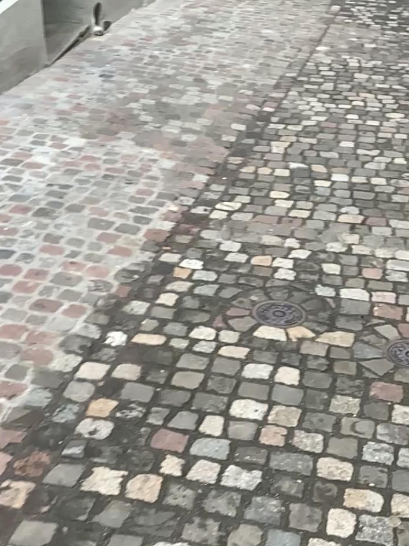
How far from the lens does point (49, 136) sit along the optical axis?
15.3 feet

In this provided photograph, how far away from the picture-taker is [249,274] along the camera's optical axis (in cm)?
345

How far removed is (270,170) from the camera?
444cm

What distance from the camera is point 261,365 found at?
9.51 ft

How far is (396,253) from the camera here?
3.64 m

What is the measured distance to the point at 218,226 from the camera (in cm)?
384

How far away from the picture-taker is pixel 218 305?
128 inches

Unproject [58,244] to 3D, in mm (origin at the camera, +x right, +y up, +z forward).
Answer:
(-567, 112, 3592)

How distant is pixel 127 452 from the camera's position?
98.8 inches

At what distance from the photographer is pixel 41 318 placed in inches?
122

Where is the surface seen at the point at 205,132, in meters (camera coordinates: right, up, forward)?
(0.01, 0.75, 4.88)

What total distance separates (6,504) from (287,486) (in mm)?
708

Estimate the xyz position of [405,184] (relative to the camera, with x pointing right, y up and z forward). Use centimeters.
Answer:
(95, 42, 432)
